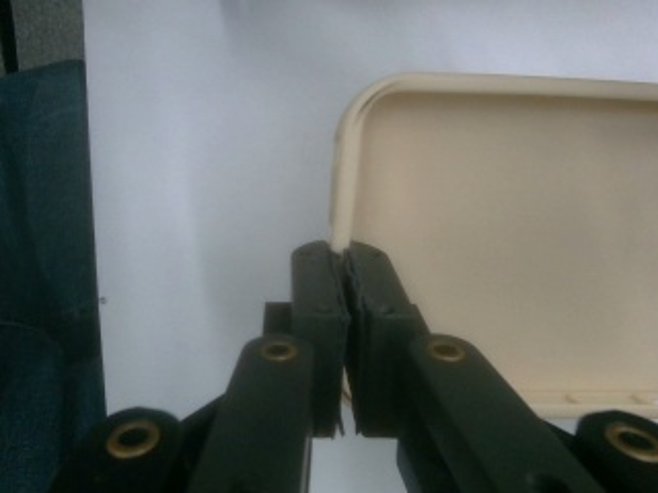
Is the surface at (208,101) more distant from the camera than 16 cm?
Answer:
Yes.
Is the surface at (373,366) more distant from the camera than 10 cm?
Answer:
No.
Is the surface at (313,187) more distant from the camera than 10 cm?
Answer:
Yes.
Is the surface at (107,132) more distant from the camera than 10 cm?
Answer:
Yes.
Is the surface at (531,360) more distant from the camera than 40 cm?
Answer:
No.
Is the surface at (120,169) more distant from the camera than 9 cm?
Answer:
Yes.
